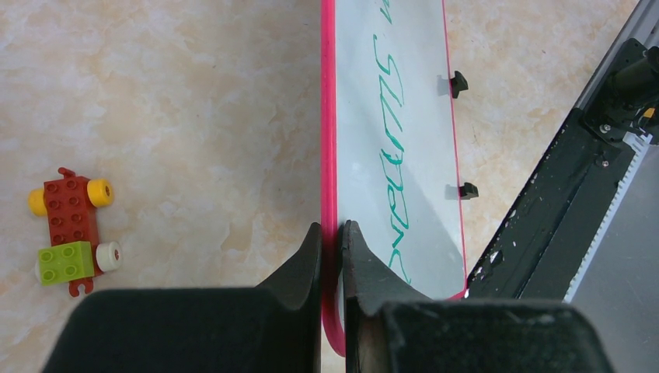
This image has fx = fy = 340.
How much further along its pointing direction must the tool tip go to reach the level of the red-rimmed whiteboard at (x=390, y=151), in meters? Close to 0.070 meters.
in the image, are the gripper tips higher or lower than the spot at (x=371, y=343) The gripper tips are higher in the image.
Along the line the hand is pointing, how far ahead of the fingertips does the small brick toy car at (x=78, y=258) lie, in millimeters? It's 56 millimeters.
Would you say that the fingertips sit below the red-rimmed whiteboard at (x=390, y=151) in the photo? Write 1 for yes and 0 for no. 1.
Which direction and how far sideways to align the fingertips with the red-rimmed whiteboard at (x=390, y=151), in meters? It comes to 0.034 meters to the right.
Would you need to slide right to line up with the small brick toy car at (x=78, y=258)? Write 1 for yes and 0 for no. 0
